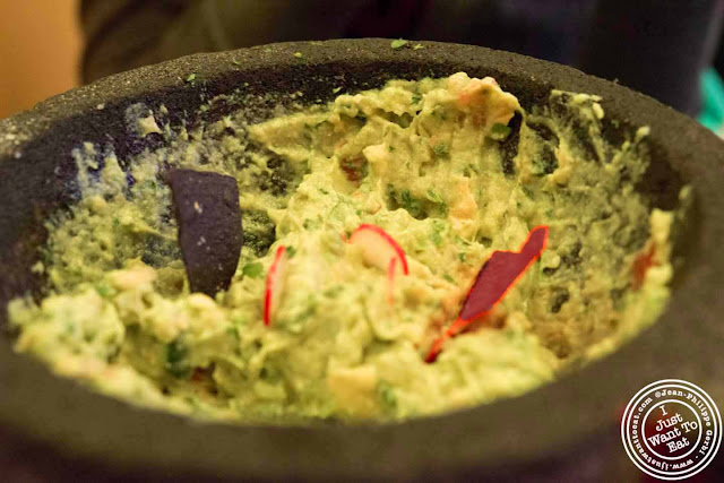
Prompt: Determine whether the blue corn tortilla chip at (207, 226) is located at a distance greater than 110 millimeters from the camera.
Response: yep

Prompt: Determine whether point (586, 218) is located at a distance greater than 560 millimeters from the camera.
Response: nope

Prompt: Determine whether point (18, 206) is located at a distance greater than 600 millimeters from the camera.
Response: nope

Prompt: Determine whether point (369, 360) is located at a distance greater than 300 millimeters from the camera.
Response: nope

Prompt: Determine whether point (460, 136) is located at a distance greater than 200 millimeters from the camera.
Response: yep

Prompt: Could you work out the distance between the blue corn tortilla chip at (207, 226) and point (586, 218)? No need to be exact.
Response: 10 centimeters or so.

